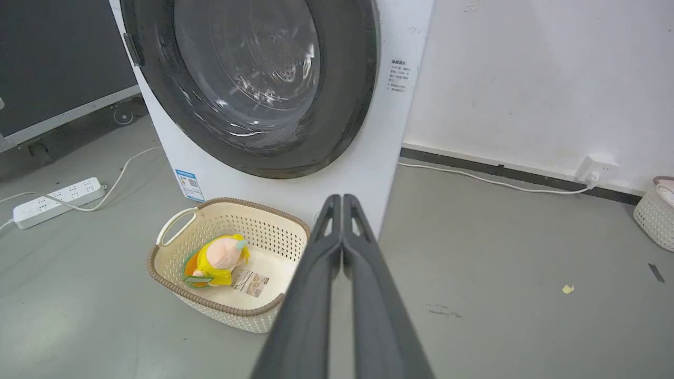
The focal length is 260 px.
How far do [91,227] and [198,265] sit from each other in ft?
1.571

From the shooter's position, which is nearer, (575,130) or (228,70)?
(228,70)

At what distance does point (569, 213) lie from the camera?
0.856 m

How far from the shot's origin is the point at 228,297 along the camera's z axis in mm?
584

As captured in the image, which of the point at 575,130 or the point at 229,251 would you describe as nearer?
the point at 229,251

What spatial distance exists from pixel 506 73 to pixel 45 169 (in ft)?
5.531

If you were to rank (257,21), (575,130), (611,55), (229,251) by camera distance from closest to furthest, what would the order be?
(257,21) < (229,251) < (611,55) < (575,130)

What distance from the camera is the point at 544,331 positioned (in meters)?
0.559

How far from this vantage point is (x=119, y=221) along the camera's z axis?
757mm

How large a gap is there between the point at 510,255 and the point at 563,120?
48.6 centimetres

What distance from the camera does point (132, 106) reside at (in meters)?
1.247

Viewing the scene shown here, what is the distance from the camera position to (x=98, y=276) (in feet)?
2.025

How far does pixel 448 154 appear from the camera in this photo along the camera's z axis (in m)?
1.013

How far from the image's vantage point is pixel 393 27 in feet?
1.196

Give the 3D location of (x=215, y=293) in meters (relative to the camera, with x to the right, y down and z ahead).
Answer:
(-0.273, 0.244, 0.583)

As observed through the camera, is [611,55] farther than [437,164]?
No

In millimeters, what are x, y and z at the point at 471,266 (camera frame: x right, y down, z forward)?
(363, 215, 689)

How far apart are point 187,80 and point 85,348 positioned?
585 millimetres

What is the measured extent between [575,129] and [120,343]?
1.363m

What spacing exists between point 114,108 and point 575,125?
184.1 cm

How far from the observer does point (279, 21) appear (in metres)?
0.441

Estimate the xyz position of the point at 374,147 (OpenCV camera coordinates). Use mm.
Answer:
(73, -74, 487)

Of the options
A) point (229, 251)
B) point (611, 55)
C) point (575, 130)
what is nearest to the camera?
point (229, 251)
